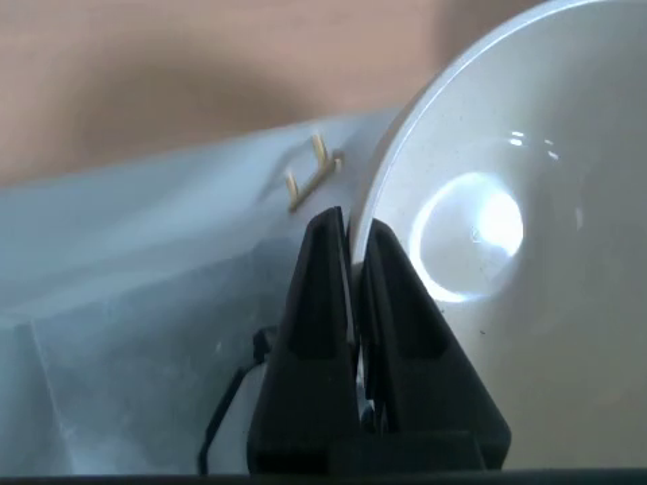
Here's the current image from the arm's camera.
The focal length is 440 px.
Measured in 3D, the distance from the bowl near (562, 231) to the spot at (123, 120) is 197 millimetres.
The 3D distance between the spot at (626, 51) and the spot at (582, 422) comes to 120 millimetres.
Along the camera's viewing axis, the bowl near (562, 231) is 168 millimetres out.
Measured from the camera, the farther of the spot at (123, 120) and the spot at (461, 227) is the spot at (123, 120).
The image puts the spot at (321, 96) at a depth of 250 millimetres.
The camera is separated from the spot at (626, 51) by 125 millimetres.
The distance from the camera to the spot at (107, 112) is 203 millimetres.
